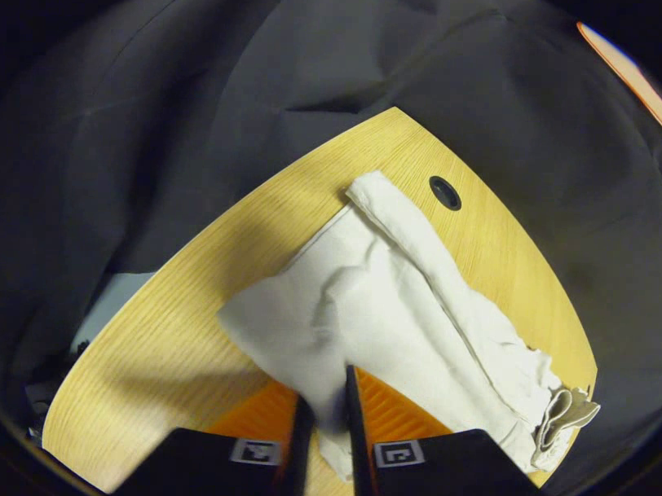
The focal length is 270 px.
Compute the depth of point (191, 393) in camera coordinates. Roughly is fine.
5 in or so.

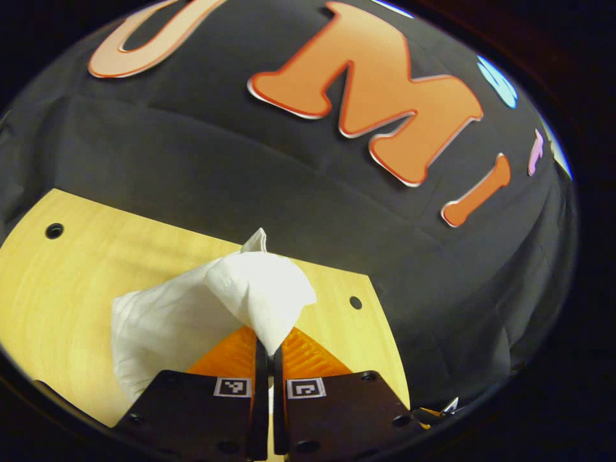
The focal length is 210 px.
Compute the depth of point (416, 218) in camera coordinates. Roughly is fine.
20 in or so.

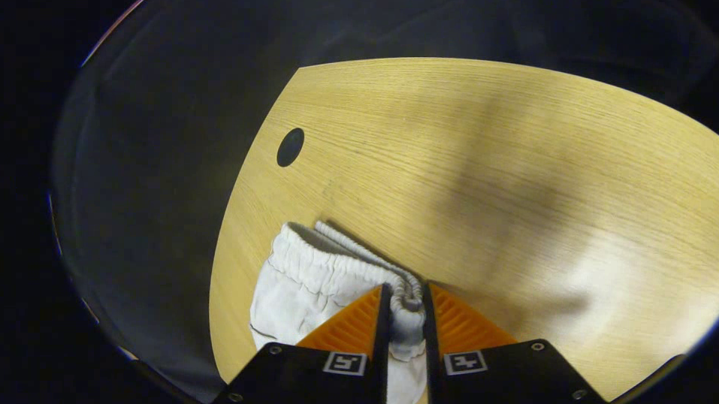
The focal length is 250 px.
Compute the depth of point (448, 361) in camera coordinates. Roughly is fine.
2 in or so.

